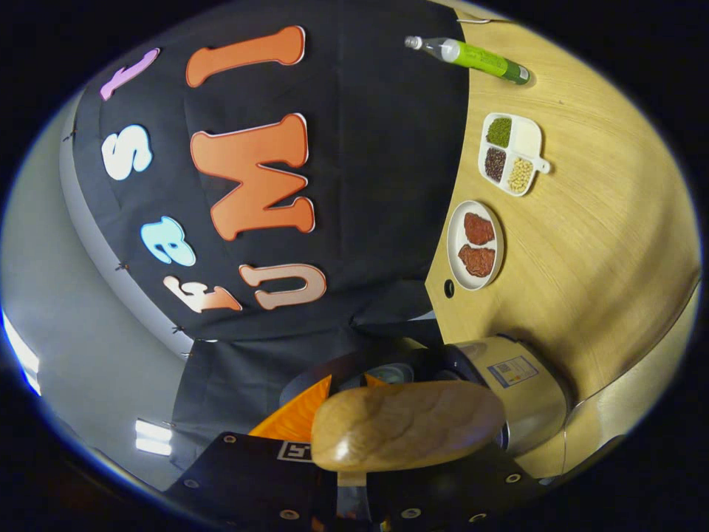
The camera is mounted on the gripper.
The estimated depth of the spot at (209,342) from the camera is 46 in.
Measured from the camera, the spot at (232,360) is 42 in away.
Relative to the camera, the spot at (227,210) sits at a depth of 23 in.
Seen from the camera, the spot at (331,225) lies at a depth of 27 in.
Looking at the spot at (240,225) and the spot at (286,100), what sits nearer the lens is the spot at (286,100).
Measured from the camera, the spot at (294,170) is 21 in away.
From the spot at (227,210) to the spot at (331,225) it is 12 in.
